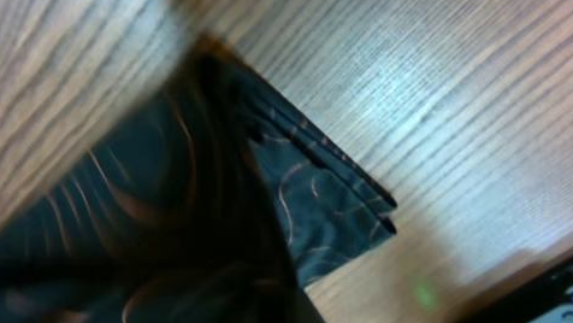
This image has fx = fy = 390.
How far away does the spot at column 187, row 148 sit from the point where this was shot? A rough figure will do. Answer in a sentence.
The distance between the lens and the spot at column 187, row 148 is 0.20 meters.
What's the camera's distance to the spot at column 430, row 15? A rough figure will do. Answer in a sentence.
Seen from the camera, the spot at column 430, row 15 lies at a depth of 0.18 meters.
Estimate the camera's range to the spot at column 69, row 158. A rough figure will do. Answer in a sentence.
The camera is separated from the spot at column 69, row 158 by 0.19 meters.
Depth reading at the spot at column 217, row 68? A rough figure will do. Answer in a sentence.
In this image, the depth of the spot at column 217, row 68 is roughly 0.18 meters.
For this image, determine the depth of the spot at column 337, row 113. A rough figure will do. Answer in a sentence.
Seen from the camera, the spot at column 337, row 113 lies at a depth of 0.20 meters.
